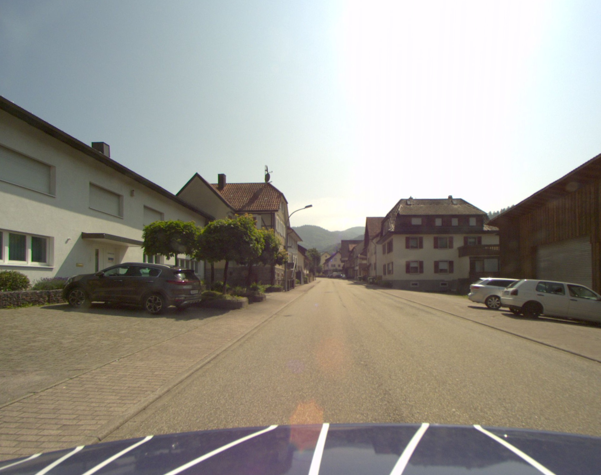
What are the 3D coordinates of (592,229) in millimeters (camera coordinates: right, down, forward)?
(14379, -407, 13304)

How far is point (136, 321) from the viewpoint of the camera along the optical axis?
9.09 meters

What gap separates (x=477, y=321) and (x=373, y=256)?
1798 inches

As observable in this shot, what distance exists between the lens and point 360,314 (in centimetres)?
1126

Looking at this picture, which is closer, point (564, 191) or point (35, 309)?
point (35, 309)

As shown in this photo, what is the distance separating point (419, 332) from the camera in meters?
7.75

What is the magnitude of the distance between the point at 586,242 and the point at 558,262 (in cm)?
278

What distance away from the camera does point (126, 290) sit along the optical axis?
9907mm

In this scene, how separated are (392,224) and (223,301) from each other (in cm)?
2888

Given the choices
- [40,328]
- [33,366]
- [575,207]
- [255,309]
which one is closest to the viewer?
[33,366]

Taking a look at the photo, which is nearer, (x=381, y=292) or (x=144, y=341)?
(x=144, y=341)

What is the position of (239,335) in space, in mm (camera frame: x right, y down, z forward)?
(-1662, 2748, 8076)

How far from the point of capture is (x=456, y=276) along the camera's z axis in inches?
1333

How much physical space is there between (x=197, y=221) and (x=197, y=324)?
18373 mm

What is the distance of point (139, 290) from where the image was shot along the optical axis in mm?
9855

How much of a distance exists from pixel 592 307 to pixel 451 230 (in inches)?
1062

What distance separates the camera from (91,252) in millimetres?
14685

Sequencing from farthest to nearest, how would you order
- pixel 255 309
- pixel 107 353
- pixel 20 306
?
1. pixel 255 309
2. pixel 20 306
3. pixel 107 353

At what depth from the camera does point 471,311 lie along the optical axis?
11.7m

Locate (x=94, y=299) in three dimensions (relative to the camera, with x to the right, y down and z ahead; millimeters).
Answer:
(-6588, 2075, 10015)

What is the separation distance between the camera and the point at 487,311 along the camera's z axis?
1202cm

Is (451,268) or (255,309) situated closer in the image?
(255,309)

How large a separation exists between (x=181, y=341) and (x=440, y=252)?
34.0m
